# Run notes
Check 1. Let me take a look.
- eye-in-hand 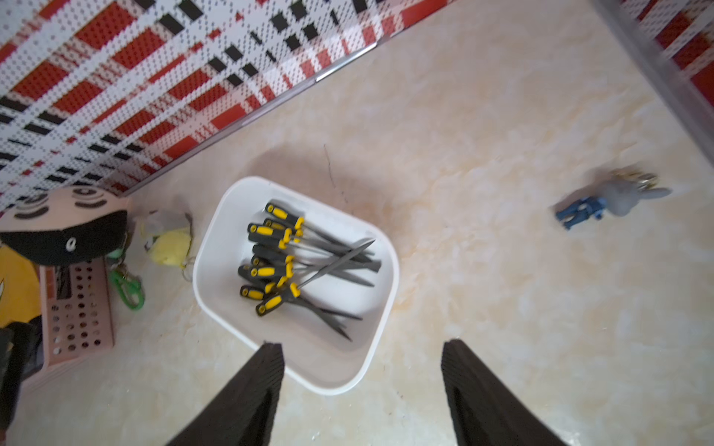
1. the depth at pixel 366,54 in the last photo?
37.4 centimeters
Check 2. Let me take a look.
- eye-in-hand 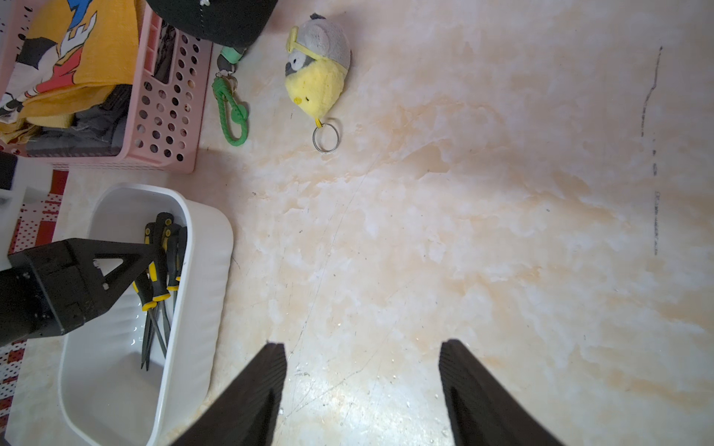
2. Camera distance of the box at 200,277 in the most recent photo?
24.5 centimeters
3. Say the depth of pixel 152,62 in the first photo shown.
33.4 centimeters
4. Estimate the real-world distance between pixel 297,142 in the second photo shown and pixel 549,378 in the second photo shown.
30.5 centimeters
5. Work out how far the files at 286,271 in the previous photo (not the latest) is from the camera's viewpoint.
33.4 centimeters
